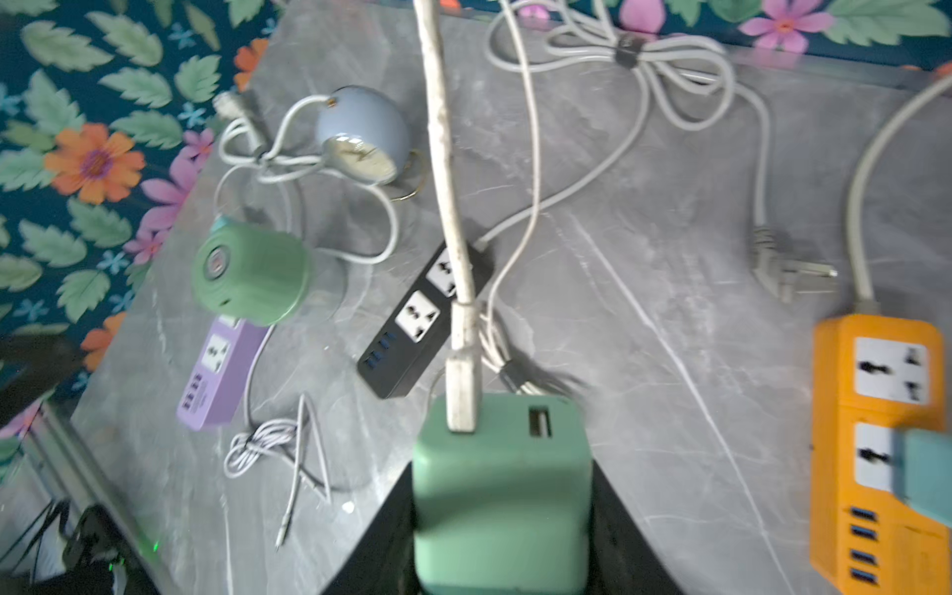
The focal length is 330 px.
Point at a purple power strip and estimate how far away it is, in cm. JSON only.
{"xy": [223, 366], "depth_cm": 38.2}
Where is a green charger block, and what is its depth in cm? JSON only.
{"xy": [500, 482], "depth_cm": 7.2}
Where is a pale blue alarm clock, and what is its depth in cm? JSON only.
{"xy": [362, 127], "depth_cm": 30.9}
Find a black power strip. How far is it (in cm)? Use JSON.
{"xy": [404, 345], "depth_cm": 31.6}
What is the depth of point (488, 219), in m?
0.348
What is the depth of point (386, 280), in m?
0.372
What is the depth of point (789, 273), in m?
0.255
